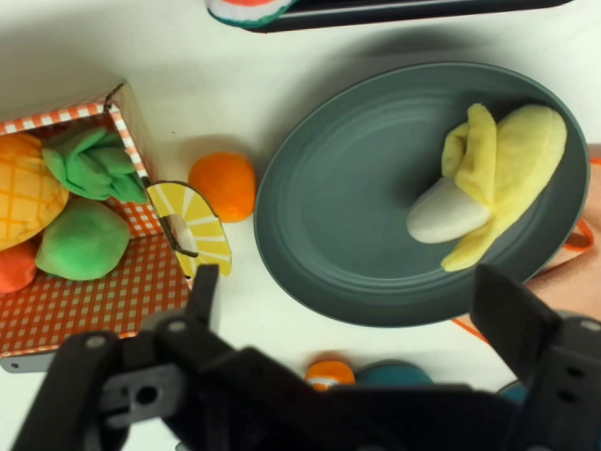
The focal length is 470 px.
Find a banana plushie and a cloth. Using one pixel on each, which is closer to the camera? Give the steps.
Banana plushie: pixel (500, 156), depth ≈ 31.6 cm
Cloth: pixel (591, 282), depth ≈ 44.0 cm
Compare the depths: 31.6 < 44.0
Closer: banana plushie
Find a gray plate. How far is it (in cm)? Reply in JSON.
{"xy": [353, 169], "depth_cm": 37.8}
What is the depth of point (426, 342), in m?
0.521
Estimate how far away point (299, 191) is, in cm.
38.7
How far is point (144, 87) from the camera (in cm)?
33.9
